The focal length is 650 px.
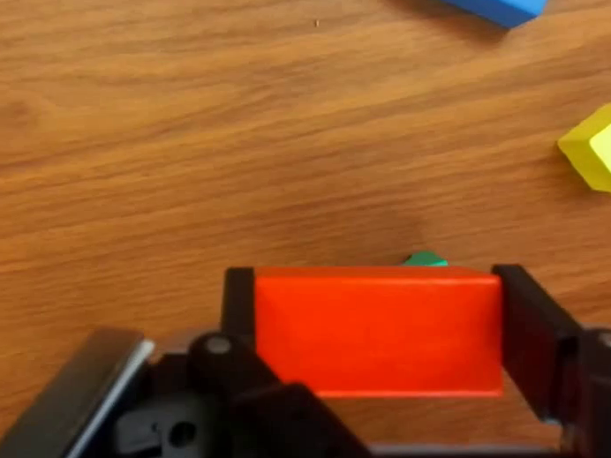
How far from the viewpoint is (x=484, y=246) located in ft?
1.02

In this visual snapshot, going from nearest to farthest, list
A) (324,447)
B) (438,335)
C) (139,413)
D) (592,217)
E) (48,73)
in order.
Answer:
(324,447), (139,413), (438,335), (48,73), (592,217)

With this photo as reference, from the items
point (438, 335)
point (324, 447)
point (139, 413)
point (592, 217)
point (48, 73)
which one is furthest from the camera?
point (592, 217)

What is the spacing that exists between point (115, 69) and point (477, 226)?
18.2 cm

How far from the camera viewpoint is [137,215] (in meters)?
0.30

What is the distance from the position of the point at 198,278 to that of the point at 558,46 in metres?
0.20

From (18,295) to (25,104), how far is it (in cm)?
9.0

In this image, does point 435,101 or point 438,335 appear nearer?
point 438,335

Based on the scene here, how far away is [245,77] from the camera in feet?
0.96

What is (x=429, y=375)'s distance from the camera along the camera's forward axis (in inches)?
6.41

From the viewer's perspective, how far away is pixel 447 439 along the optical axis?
0.32m

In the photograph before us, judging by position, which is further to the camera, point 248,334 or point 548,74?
point 548,74

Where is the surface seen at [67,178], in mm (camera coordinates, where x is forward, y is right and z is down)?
(296, -111, -23)

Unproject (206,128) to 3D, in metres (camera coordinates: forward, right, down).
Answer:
(0.296, -0.046, -0.046)

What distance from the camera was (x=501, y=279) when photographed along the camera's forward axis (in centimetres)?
16.1

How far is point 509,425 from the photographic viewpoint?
0.32 meters

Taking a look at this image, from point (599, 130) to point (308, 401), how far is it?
226 mm

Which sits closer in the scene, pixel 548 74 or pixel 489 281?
pixel 489 281

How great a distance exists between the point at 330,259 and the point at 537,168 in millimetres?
104

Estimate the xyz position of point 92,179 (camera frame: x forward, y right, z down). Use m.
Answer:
(0.296, -0.099, -0.023)

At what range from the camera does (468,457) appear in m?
0.10

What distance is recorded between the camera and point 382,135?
11.85 inches

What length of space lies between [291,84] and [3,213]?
0.15 meters
